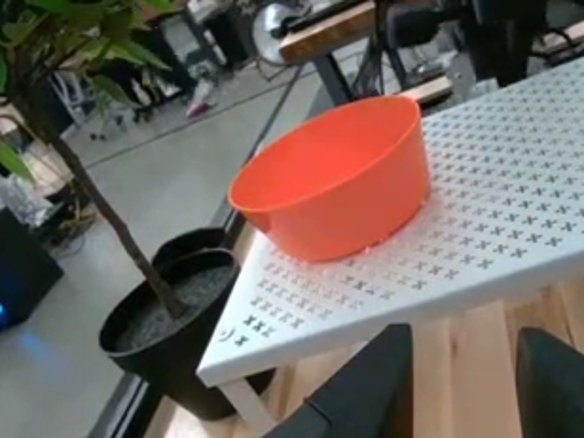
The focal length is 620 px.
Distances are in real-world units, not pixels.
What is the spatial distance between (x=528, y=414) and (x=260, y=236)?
328mm

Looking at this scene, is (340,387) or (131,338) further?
(131,338)

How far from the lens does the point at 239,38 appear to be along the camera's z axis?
582.0 centimetres

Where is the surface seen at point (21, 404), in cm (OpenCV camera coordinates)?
(-108.3, 76.7, 274.2)

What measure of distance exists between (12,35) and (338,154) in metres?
0.19

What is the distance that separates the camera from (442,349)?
0.44 meters

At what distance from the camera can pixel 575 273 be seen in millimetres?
244

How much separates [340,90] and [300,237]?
5.270 feet

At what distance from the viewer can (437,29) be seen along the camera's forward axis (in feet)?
1.63

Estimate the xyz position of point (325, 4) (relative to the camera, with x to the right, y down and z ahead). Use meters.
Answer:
(0.115, -0.691, 2.036)

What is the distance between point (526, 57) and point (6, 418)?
2.75 m

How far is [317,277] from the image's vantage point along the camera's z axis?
0.33 m

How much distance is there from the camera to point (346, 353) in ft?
1.60

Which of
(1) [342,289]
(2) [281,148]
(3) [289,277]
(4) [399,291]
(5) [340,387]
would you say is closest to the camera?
(5) [340,387]

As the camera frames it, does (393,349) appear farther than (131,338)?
No

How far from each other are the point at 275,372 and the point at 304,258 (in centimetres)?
20.0

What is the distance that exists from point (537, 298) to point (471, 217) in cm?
16.4

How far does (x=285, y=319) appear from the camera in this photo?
311 mm

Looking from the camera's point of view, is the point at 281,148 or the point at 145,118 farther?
the point at 145,118

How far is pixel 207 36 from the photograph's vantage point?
587.8 centimetres

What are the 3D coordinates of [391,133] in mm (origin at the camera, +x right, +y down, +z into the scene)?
(60, -51, 369)

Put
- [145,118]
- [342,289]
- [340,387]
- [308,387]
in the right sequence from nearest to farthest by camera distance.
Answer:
[340,387] < [342,289] < [308,387] < [145,118]

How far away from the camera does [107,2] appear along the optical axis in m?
0.39
